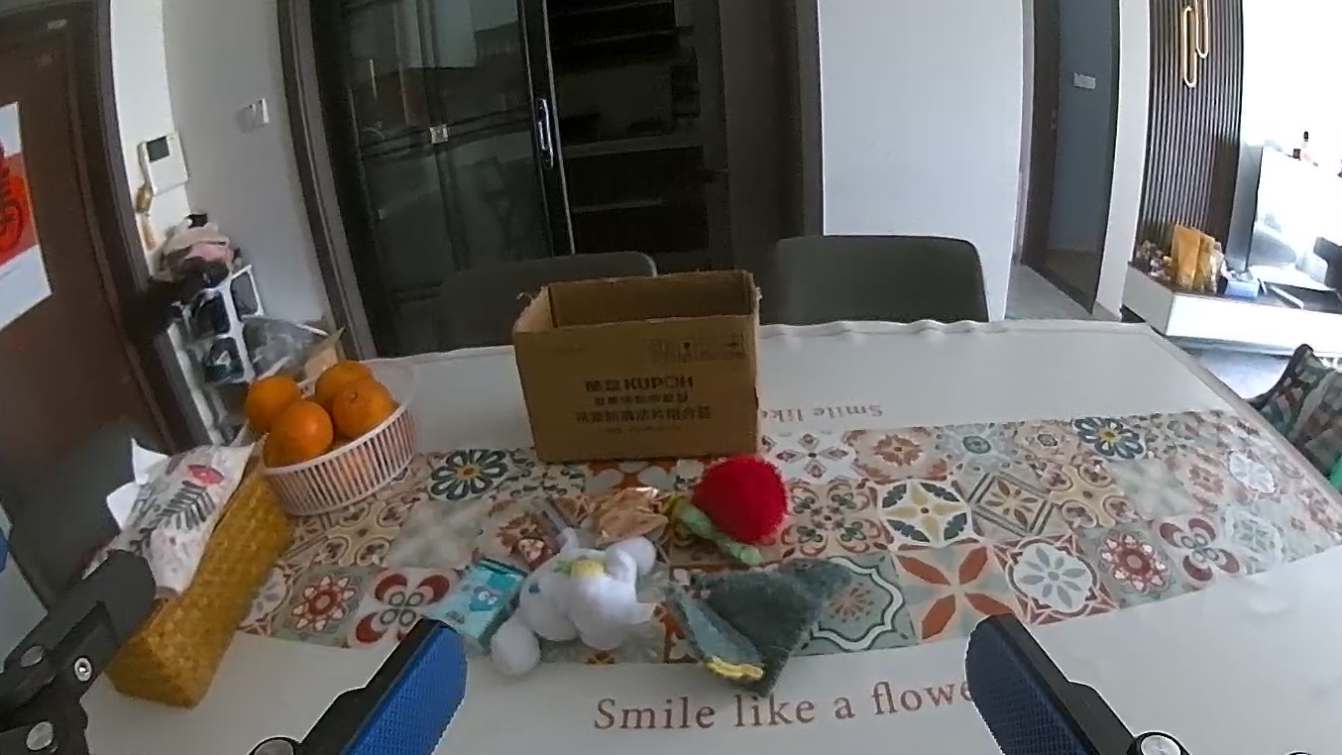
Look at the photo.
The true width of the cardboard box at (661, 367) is 23 cm.
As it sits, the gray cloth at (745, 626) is 6 cm tall.
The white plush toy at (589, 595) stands 6 cm high.
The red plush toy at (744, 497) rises 7 cm from the table.
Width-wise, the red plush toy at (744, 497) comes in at 7 cm.
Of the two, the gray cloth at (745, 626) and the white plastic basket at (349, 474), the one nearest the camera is the gray cloth.
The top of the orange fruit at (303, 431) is 12 cm above the table.
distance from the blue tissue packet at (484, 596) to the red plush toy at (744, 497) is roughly 22 cm
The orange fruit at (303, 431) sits 53 cm from the camera.
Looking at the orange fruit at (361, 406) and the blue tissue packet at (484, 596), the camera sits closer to the blue tissue packet.
